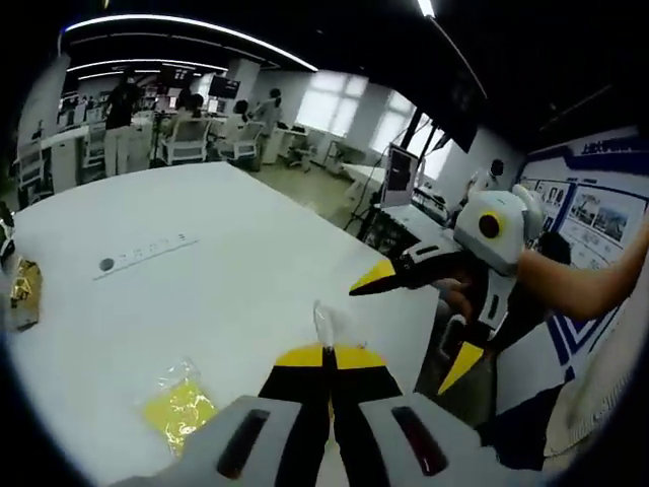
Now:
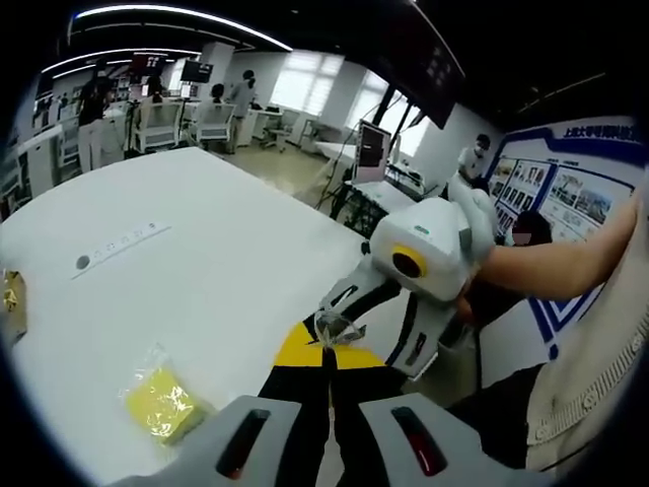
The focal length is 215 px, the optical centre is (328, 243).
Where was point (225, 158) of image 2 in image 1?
[252, 175]
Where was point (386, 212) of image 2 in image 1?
[413, 236]
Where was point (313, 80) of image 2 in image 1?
[338, 101]
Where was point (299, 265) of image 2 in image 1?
[328, 285]
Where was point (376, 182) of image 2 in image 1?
[404, 205]
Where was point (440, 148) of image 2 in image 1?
[463, 171]
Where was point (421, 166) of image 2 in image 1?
[444, 190]
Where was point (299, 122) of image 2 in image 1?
[324, 143]
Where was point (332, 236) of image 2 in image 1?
[360, 259]
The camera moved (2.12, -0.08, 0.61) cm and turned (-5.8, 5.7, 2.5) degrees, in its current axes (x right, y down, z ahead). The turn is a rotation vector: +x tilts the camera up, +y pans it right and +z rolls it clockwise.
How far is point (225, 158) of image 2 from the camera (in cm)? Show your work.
Match in image 1: (252, 175)
Lens distortion: too large to triangulate
Estimated depth ≈ 297.3 cm
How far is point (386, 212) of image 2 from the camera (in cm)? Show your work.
Match in image 1: (413, 236)
Lens distortion: small
With the camera's turn undone = (413, 236) rotated by (5.8, -5.7, -2.5) degrees = (389, 211)
Shift in x = 389 − 386 = 3 px, too small to triangulate
Estimated depth ≈ 71.5 cm
